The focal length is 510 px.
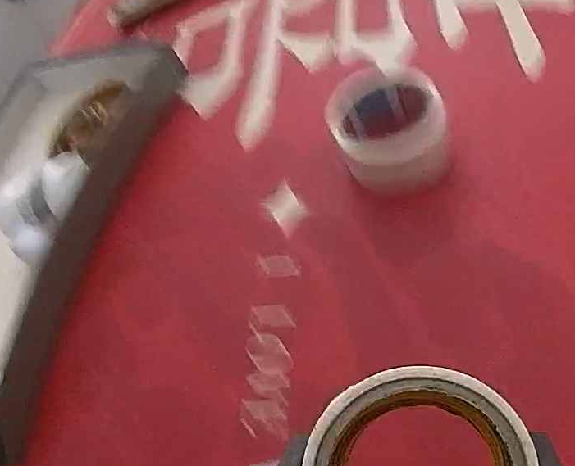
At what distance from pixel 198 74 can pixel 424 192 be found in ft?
0.661

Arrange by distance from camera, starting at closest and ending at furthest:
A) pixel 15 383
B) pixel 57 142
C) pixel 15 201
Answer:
1. pixel 15 383
2. pixel 15 201
3. pixel 57 142

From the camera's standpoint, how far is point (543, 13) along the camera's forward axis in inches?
10.33

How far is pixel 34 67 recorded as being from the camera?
1.395 feet

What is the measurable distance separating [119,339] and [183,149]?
122mm

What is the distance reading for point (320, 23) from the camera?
327 mm

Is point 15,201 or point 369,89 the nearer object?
point 369,89

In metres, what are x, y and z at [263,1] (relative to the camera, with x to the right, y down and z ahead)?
(-0.028, -0.182, 0.371)

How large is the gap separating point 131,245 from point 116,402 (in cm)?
9.2

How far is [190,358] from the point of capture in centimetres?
24.1

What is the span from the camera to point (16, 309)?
31.5 centimetres

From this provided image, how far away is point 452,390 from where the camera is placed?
0.304 ft

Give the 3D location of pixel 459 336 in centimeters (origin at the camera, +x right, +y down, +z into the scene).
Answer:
(6.9, 4.2, 19.2)

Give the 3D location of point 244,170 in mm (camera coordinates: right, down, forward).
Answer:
(-25, -35, 284)

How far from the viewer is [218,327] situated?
0.794 feet

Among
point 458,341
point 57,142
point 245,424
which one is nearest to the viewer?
point 458,341

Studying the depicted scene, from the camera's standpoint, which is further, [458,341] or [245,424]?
[245,424]

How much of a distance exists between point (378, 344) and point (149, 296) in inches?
5.20

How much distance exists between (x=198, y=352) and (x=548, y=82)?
0.746 feet

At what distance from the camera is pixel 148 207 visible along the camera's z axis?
303 millimetres

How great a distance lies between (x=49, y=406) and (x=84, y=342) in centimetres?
4.6

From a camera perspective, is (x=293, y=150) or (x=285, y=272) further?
(x=293, y=150)

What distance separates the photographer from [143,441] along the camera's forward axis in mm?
231
